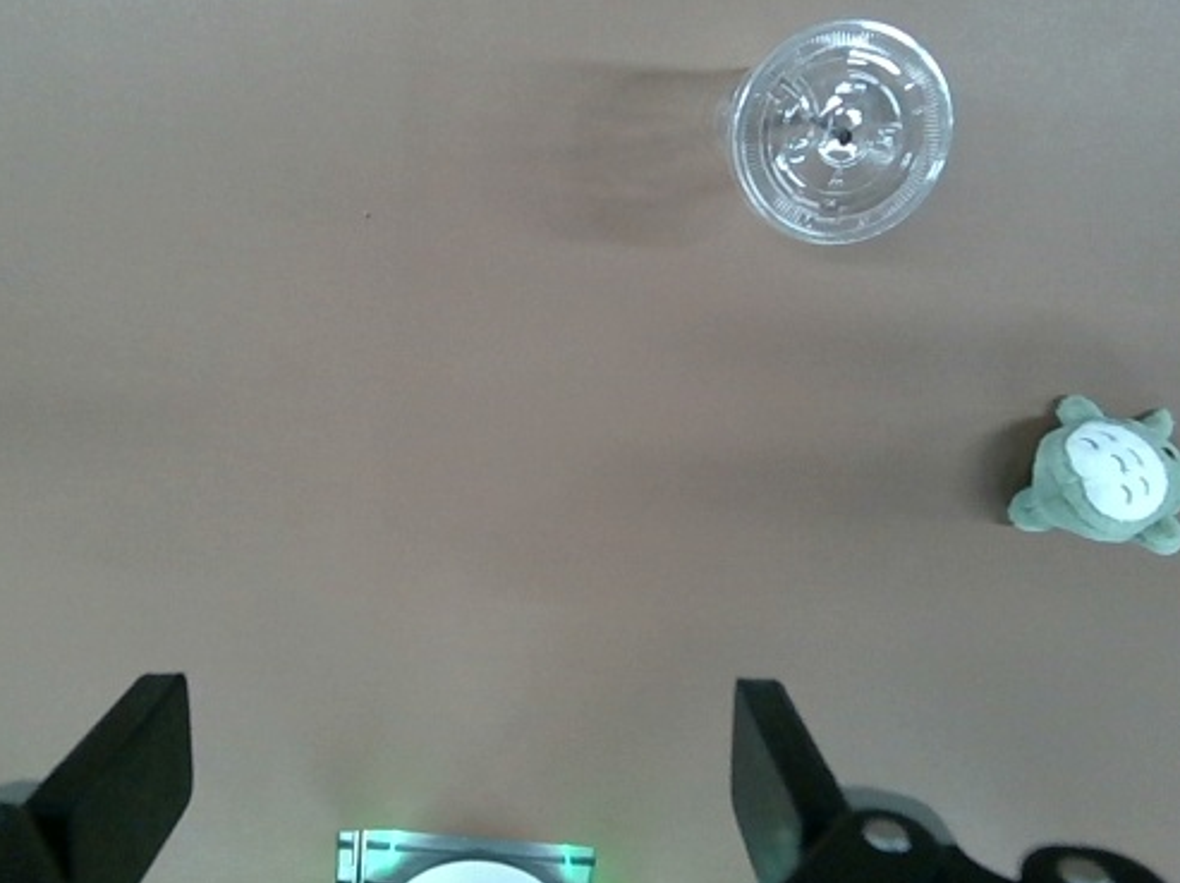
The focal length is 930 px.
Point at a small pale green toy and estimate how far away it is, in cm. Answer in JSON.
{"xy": [1114, 482], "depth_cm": 55.2}
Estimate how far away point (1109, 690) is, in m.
0.672
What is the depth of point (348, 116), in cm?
54.8
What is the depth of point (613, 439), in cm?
61.1
